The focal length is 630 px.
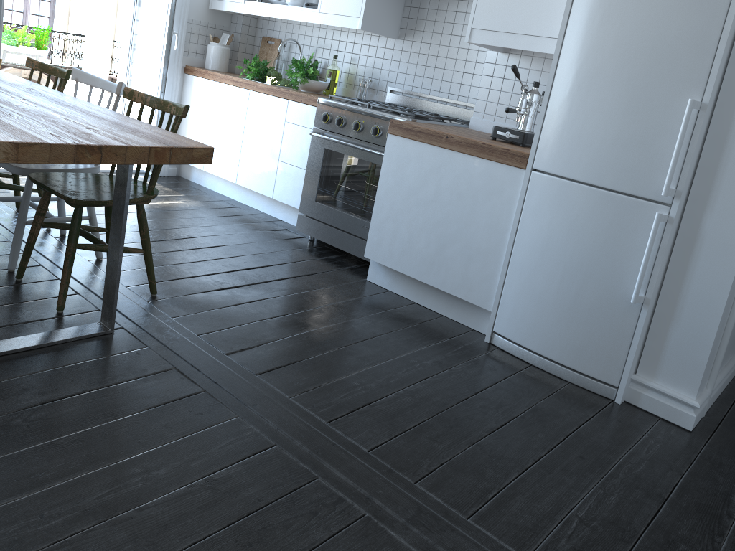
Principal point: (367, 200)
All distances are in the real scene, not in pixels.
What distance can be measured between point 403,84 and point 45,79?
33.7 ft

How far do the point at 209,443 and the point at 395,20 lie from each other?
3065 mm

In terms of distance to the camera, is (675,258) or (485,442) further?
(675,258)

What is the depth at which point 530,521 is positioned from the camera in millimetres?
1701

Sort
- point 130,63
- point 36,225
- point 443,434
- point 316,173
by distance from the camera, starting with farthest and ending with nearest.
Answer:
point 130,63
point 316,173
point 36,225
point 443,434

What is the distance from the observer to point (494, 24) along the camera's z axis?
3157 mm

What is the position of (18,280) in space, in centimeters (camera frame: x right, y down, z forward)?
(-143, 33, 258)

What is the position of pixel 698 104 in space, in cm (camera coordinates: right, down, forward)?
(119, -35, 228)

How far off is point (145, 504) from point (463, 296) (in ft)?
5.84

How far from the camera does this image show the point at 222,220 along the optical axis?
404 cm

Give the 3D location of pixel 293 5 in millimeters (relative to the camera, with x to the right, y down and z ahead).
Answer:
(-511, -1341, 4347)

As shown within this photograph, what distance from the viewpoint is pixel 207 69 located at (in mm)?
4860

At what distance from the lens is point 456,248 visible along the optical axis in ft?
9.76

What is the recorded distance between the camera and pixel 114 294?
7.42 feet

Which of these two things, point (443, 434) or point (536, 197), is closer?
point (443, 434)

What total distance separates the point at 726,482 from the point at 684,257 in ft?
2.57

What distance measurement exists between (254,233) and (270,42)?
1821 mm

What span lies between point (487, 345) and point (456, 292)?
283mm

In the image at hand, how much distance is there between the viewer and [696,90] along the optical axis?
2296 millimetres

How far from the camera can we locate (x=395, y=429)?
2.02 meters

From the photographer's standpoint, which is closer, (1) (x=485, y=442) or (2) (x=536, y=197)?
(1) (x=485, y=442)

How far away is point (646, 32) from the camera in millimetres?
2379

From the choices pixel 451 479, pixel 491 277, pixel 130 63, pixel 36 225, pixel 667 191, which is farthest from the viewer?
pixel 130 63
